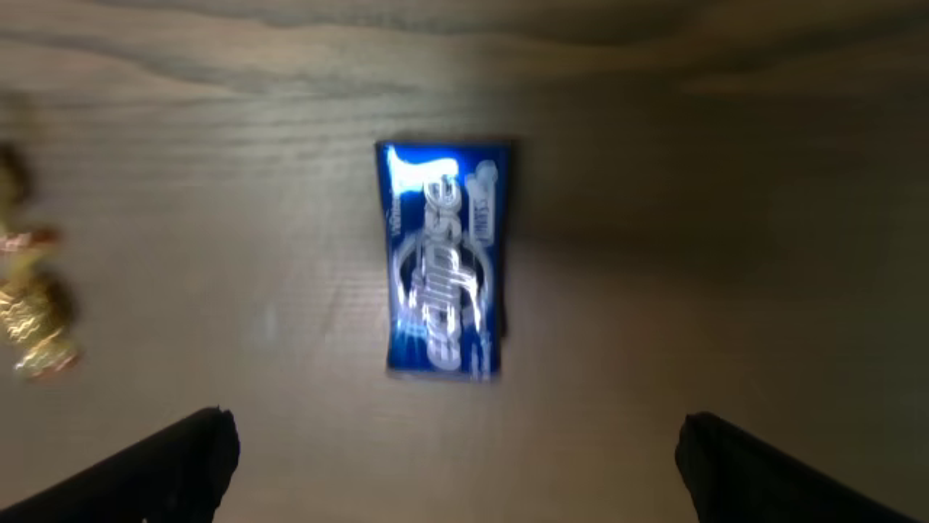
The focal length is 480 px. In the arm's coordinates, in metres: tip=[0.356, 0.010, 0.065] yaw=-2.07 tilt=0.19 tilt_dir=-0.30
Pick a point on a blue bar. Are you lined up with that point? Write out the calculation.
Blue bar: at (443, 262)
Where the gripper would land: (472, 309)
Gap right in the image ≈ -0.009 m
Gap up in the image ≈ 0.015 m
Image right, in the arm's axes = (cos(yaw), sin(yaw)) = (cos(-2.07), sin(-2.07)) = (-0.479, -0.878)
Image up, in the arm's axes = (-sin(yaw), cos(yaw)) = (0.878, -0.479)
Move = gap right × image right + gap up × image up = -0.009 × (-0.479, -0.878) + 0.015 × (0.878, -0.479) = (0.017, 0.001) m
New position = tip + move = (0.356, 0.010) + (0.017, 0.001) = (0.373, 0.011) m
Length of the move = √(0.017² + 0.001²) = 0.017 m
Lined up (within 0.02 m)? 0.017 < 0.02, so yes
